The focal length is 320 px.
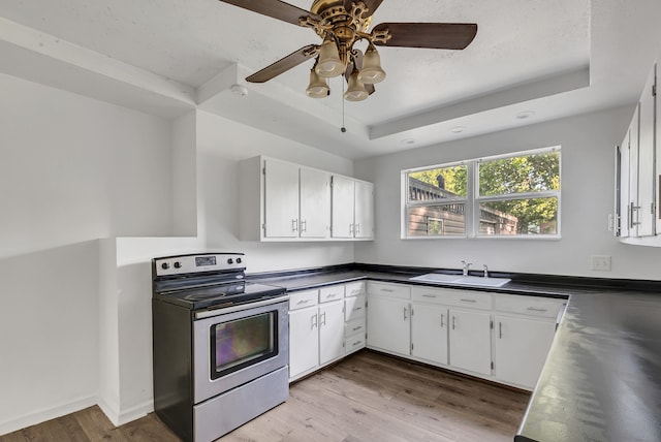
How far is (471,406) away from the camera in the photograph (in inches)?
100

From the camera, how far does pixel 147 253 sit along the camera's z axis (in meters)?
2.46

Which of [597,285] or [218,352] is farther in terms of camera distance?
[597,285]

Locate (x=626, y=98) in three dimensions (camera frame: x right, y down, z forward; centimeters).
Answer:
(234, -97, 255)

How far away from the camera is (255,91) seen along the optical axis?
2.53 metres

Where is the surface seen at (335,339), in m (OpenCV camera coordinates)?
(0.05, 1.19, 3.26)

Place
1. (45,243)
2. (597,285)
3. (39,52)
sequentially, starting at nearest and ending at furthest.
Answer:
1. (39,52)
2. (45,243)
3. (597,285)

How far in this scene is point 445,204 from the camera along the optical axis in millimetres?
3889

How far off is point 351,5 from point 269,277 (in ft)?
8.55

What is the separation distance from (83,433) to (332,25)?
9.66 ft

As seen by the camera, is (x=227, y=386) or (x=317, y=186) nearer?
(x=227, y=386)

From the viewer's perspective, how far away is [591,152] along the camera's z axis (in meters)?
2.90

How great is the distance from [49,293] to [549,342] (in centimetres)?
387

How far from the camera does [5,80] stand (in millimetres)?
2236

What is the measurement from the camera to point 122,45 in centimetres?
214

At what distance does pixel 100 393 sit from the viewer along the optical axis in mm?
2551

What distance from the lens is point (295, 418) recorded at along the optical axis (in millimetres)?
2383

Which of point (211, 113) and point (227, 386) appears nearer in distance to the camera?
point (227, 386)

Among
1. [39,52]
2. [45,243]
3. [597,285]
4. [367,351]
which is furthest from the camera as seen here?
[367,351]

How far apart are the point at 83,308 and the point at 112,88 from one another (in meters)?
1.72

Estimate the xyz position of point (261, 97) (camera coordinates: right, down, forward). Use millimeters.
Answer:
(-559, -1004, 2625)

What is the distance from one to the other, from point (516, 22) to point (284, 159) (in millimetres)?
2395

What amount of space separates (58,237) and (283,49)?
2.17 meters
